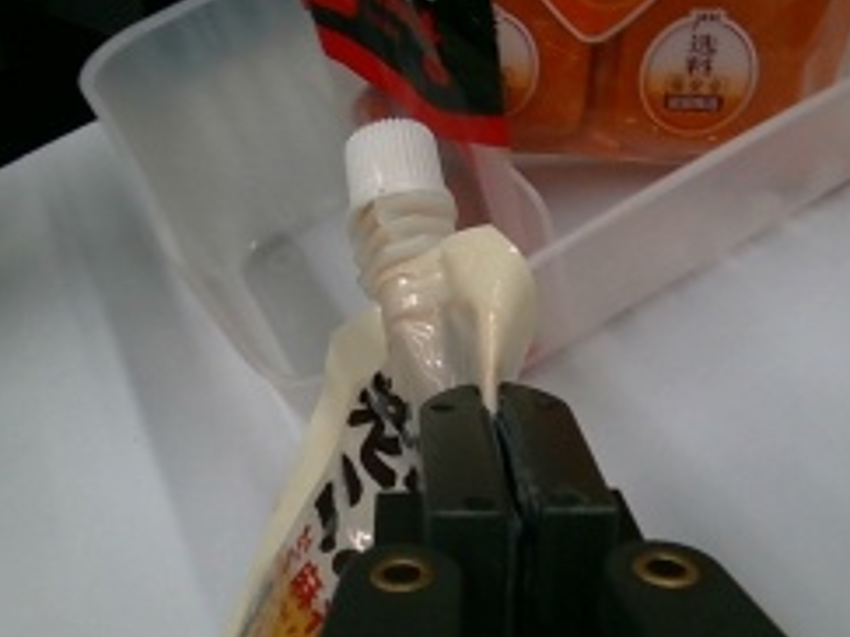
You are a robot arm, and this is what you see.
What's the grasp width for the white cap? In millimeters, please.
Around 20 millimetres across.

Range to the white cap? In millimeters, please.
About 166 millimetres.

